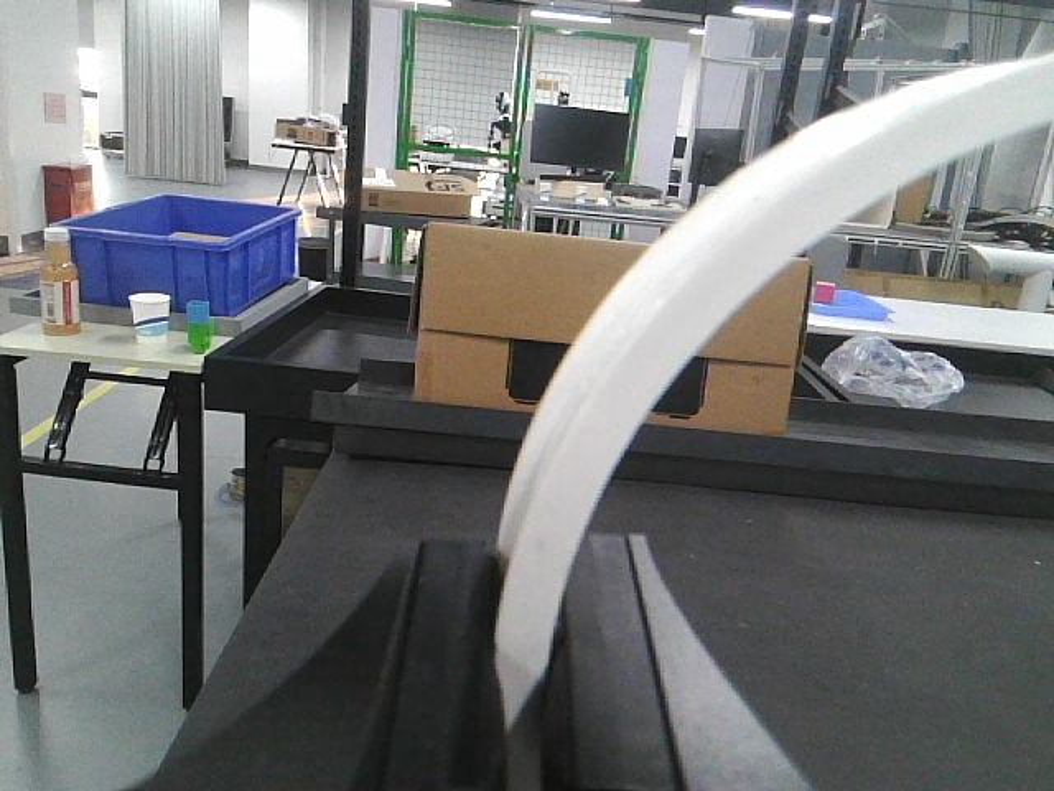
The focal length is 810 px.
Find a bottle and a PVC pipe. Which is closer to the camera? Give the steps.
Bottle: pixel (61, 285), depth ~ 138.7 cm
PVC pipe: pixel (659, 313), depth ~ 8.2 cm
Comparison: 8.2 < 138.7
Closer to the camera: PVC pipe
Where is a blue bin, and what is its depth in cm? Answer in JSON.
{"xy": [173, 246], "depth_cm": 146.0}
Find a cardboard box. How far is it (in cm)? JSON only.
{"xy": [527, 287], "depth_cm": 95.5}
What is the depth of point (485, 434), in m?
0.968
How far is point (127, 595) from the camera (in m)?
1.779
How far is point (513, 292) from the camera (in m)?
0.955
